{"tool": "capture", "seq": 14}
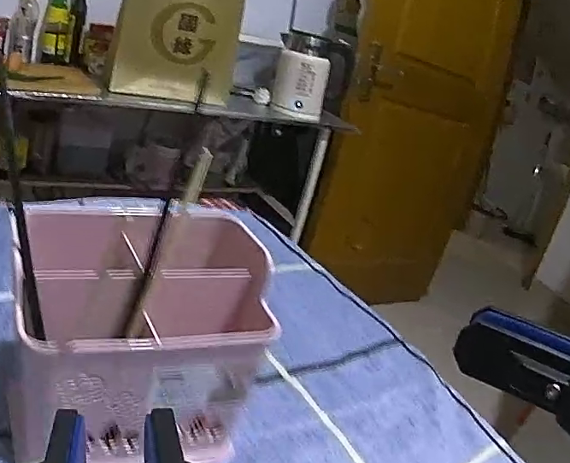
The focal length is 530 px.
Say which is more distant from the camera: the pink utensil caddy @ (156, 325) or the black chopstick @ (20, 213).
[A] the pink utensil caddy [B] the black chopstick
A
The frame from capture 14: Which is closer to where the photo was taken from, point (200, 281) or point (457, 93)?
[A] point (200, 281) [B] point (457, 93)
A
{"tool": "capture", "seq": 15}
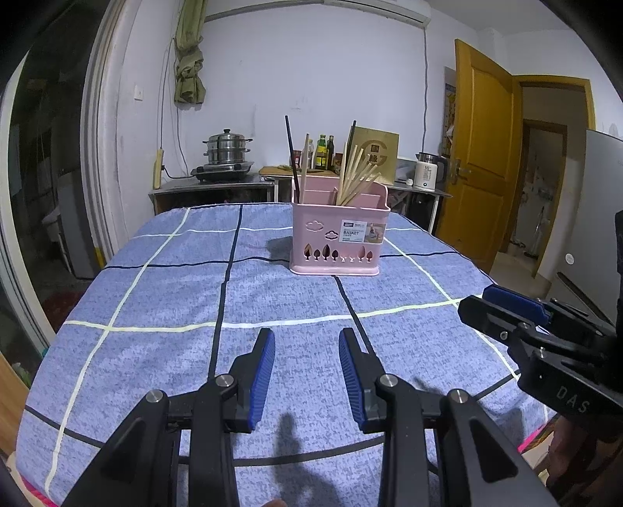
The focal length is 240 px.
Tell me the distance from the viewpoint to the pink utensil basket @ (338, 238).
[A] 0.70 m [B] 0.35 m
B
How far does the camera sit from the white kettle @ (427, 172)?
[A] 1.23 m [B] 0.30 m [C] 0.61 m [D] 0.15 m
A
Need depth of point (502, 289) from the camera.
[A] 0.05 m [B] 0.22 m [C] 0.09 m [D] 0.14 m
D
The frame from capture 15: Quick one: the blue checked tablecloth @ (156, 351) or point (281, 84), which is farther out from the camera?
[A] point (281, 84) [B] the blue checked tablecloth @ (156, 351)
A
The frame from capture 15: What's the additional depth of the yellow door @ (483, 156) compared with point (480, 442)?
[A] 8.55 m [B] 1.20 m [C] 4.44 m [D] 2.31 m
B
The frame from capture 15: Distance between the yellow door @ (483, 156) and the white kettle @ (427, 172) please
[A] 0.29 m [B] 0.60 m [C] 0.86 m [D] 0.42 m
B
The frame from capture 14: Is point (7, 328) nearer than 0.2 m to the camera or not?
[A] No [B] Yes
A
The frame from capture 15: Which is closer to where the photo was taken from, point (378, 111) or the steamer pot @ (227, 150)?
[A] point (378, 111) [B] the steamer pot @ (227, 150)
B
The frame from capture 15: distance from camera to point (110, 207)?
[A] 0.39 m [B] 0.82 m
B
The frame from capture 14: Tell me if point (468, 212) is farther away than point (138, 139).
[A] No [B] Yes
B
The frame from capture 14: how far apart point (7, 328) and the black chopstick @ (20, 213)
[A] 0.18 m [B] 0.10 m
A
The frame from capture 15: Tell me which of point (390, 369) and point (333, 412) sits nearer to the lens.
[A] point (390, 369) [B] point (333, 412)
B
